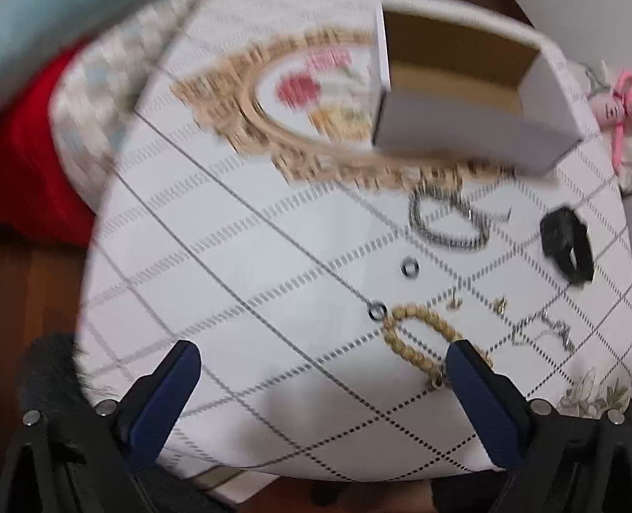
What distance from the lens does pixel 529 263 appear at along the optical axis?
212 millimetres

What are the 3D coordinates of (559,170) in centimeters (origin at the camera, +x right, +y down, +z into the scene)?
(24.8, -8.7, 23.2)

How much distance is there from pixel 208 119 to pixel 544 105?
323 mm

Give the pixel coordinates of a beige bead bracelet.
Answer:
(415,339)

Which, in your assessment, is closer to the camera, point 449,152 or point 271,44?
point 449,152

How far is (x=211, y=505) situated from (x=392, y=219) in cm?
27.8

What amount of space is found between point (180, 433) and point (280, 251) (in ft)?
0.528

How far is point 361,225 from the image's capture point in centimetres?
22.3

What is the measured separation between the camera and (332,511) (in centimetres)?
39.5

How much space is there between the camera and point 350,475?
0.182 m

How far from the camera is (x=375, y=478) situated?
7.15 inches

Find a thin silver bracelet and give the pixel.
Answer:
(542,329)

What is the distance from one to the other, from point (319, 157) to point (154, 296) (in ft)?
0.557

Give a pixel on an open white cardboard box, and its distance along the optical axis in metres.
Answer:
(464,88), 0.251 metres

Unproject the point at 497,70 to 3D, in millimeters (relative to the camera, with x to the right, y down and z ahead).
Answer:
(189, -194, 237)

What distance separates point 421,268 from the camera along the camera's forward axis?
0.703 ft

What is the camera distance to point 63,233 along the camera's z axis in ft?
1.400

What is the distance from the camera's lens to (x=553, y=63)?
7.22 inches

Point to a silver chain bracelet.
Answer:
(450,218)

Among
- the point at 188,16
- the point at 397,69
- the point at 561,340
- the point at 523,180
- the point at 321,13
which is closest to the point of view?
the point at 561,340

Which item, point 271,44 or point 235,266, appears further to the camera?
point 271,44

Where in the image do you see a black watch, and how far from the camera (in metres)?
(568, 243), 0.186 metres
